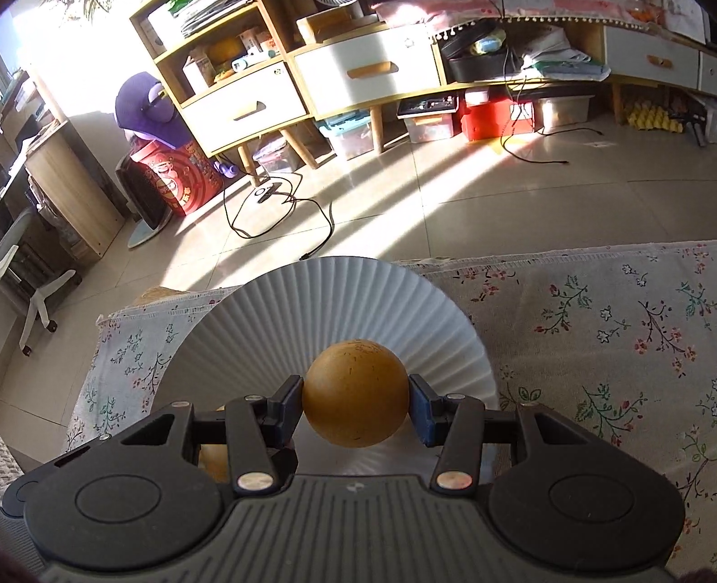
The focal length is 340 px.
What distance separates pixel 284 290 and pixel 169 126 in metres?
1.072

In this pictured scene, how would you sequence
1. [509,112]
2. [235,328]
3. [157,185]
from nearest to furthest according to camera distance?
[235,328] < [509,112] < [157,185]

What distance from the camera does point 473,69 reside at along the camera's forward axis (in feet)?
2.377

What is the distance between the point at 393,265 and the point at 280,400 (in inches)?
4.57

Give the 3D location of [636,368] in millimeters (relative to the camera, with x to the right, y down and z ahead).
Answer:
(168, 44, 147)

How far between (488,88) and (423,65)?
20.3 centimetres

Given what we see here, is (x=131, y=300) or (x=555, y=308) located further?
(x=131, y=300)

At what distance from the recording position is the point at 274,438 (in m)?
0.094

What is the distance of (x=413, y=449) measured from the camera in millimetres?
151

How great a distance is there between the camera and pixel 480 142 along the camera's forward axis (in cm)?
90.4

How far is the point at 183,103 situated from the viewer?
0.807 m

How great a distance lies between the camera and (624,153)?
0.708 meters

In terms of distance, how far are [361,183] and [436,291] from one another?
81.7 cm

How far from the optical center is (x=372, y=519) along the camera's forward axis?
45mm

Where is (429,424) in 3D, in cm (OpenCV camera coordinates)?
(2.2, 4.0, 9.5)

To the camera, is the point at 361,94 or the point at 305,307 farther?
the point at 361,94

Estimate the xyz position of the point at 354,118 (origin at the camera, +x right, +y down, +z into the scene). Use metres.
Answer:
(-0.012, -0.526, 0.933)

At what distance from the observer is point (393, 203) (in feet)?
2.736

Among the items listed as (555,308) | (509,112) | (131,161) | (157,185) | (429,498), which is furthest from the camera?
(157,185)

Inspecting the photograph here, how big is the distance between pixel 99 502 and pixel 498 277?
23.1cm

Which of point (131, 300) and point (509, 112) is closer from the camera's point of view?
point (509, 112)

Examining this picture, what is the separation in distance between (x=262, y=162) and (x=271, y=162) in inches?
1.23

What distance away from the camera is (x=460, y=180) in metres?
0.818
